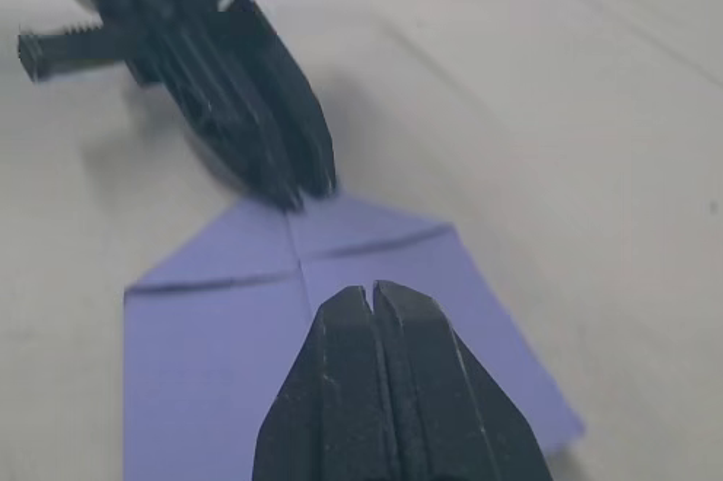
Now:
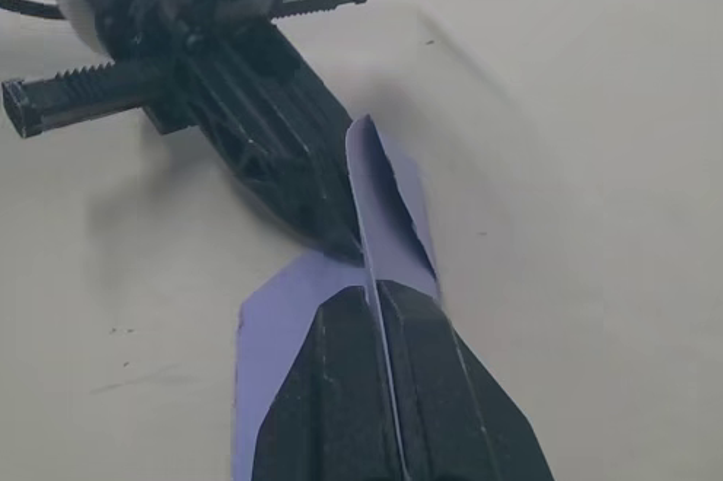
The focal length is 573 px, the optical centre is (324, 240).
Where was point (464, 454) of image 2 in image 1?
on the gripper
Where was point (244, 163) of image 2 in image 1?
moved
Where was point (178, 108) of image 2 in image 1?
moved
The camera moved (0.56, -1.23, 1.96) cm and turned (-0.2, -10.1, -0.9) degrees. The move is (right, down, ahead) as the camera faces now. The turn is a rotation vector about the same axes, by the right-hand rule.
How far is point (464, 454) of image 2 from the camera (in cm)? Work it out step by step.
In image 1: it moves with the camera, so can't triangulate
Estimated depth ≈ 6.0 cm
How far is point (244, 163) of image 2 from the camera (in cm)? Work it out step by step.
In image 1: it moved, so can't triangulate
Estimated depth ≈ 15.3 cm
